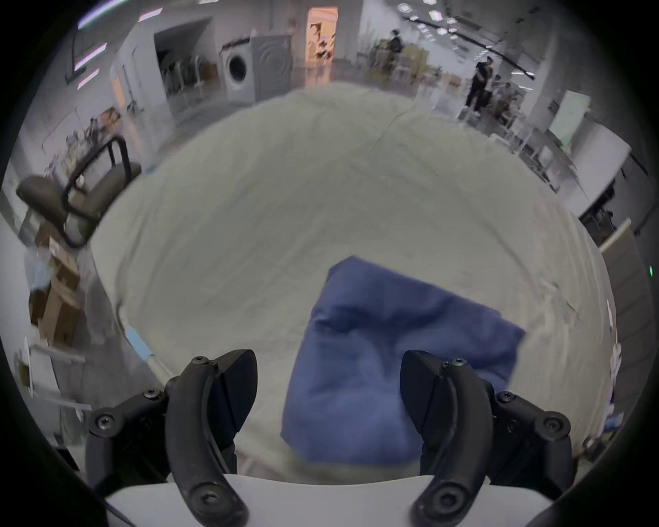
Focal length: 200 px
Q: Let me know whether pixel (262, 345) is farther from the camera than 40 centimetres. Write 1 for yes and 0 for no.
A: 0
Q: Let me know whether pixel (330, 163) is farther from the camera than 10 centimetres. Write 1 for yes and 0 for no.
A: 1
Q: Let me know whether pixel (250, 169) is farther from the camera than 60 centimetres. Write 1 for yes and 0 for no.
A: 0
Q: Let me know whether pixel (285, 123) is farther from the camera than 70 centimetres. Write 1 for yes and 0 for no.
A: 0
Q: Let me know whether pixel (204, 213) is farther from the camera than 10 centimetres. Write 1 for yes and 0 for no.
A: 1
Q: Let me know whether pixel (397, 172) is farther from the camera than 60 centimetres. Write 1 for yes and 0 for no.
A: 0
